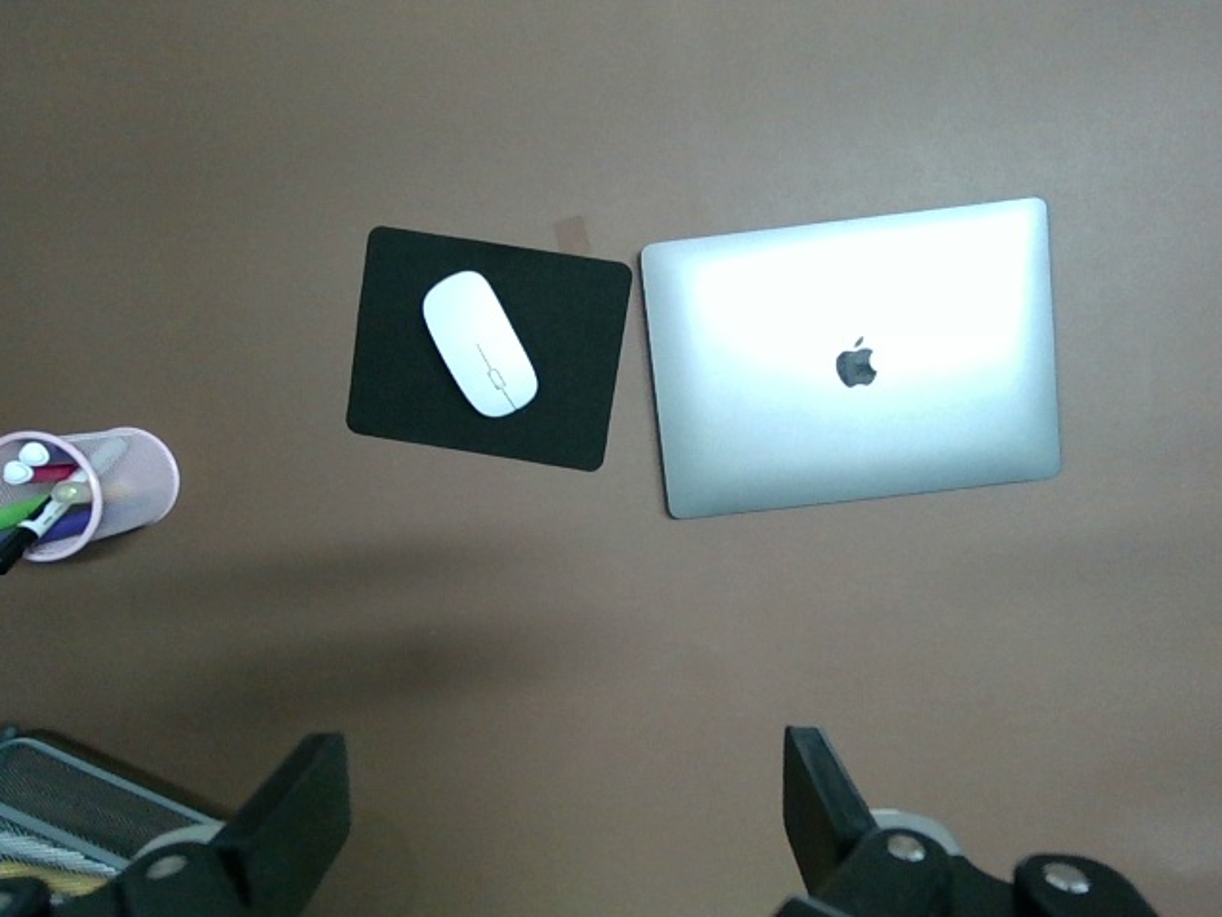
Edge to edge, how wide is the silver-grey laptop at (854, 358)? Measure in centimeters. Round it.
21 cm

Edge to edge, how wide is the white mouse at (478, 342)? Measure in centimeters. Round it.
6 cm

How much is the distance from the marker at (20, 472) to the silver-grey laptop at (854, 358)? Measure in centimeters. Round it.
58 cm

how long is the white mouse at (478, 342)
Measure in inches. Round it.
4 in

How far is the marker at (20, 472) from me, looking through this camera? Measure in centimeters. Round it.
47 cm

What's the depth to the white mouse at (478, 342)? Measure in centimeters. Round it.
55 cm

